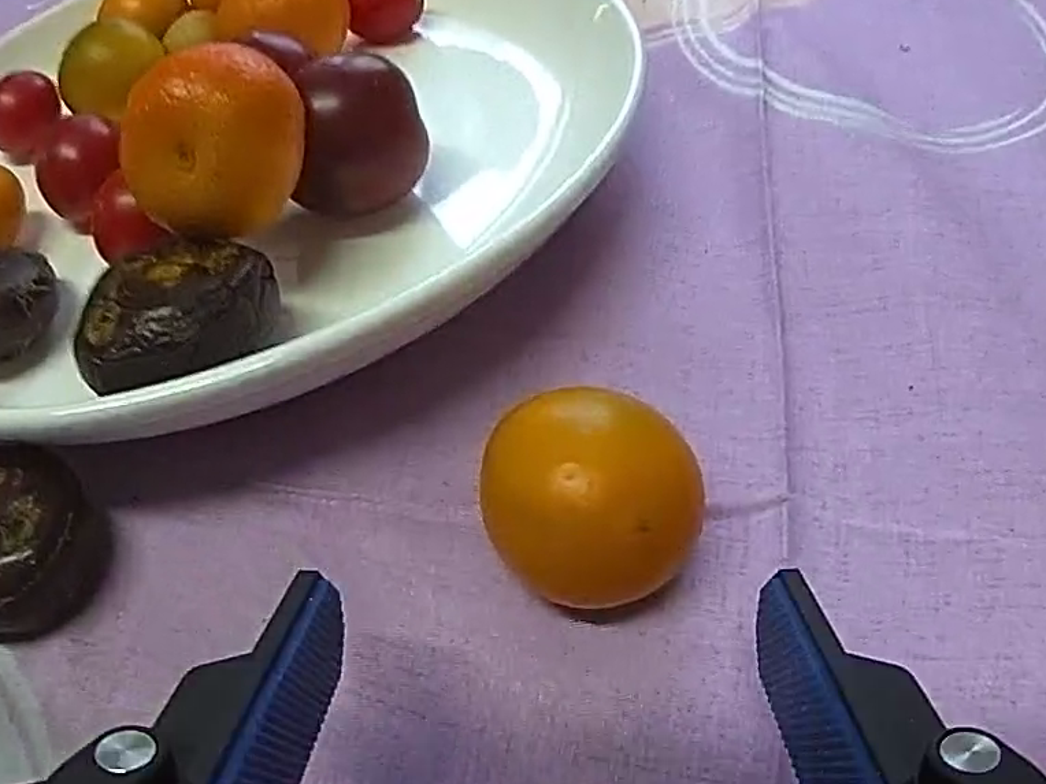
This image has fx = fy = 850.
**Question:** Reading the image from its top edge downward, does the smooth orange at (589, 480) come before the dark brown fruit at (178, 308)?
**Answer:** no

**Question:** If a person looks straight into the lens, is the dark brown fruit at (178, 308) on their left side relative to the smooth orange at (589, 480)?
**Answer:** no

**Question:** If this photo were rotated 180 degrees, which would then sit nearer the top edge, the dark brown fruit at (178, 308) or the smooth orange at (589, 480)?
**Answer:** the smooth orange

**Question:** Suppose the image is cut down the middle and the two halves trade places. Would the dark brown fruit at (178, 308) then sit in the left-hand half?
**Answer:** no

